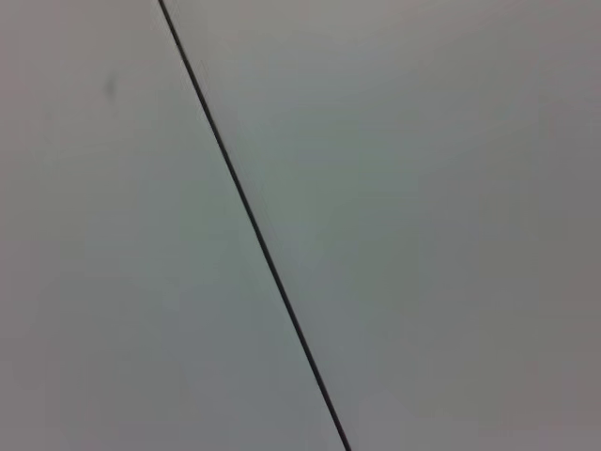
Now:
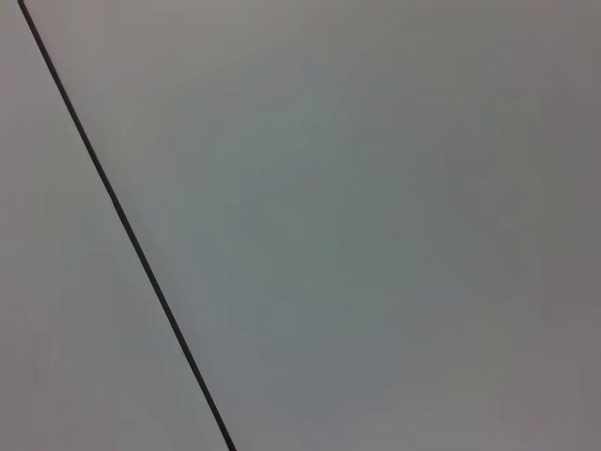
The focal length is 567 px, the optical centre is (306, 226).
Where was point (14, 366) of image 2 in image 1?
[166, 384]
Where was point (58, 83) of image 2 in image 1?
[213, 125]
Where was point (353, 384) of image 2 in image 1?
[488, 430]
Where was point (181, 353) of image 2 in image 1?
[316, 383]
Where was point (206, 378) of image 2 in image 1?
[338, 410]
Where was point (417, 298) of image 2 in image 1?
[558, 345]
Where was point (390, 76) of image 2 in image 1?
[532, 116]
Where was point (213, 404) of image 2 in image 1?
[345, 436]
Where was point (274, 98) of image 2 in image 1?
[412, 138]
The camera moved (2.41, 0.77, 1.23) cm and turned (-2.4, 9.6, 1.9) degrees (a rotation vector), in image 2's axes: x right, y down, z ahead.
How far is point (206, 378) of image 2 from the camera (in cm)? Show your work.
Same point in image 1: (338, 410)
Lens distortion: small
Corrected for the turn = (338, 410) rotated by (2.4, -9.6, -1.9) degrees = (249, 385)
Disparity in x = 249 − 206 = 43 px
Pixels from centre = 249 − 306 = -57 px
Depth = (focal length × move right − pixels from centre × move ahead) / disparity = (567 × 2.41 − (-57) × 1.23) / 43 = (1366.47 − (-70.11)) / 43 = 1436.58 / 43 = 33.4 cm
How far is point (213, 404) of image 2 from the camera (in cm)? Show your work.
Same point in image 1: (345, 436)
Lens distortion: small
Corrected for the turn = (345, 436) rotated by (2.4, -9.6, -1.9) degrees = (256, 410)
Disparity in x = 256 − 213 = 43 px
Pixels from centre = 256 − 306 = -50 px
Depth = (focal length × move right − pixels from centre × move ahead) / disparity = (567 × 2.41 − (-50) × 1.23) / 43 = (1366.47 − (-61.5)) / 43 = 1427.97 / 43 = 33.2 cm
